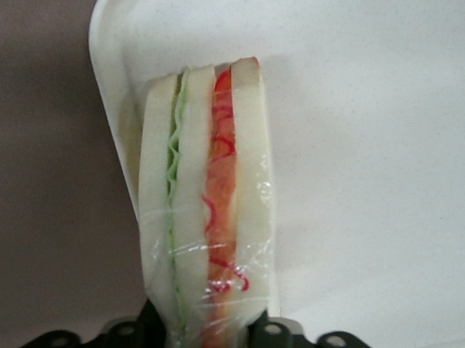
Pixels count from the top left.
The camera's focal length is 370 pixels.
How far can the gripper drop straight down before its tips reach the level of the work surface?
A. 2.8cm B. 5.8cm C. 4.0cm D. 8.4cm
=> C
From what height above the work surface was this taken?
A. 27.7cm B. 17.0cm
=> B
